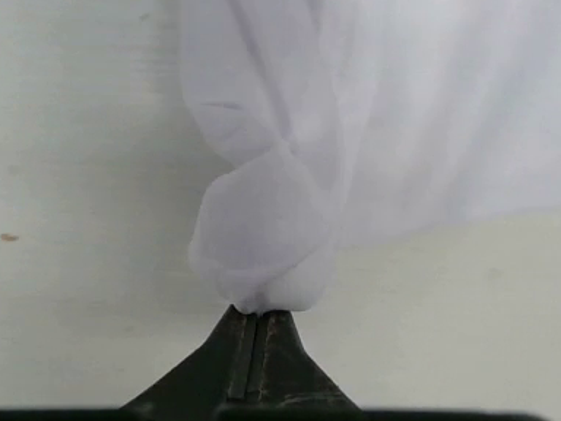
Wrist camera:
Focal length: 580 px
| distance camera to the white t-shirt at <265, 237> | 0.208 m |
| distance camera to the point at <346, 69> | 0.193 m |
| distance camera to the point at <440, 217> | 0.223 m |
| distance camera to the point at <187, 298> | 0.238 m |
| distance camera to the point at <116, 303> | 0.237 m |
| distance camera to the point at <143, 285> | 0.233 m |
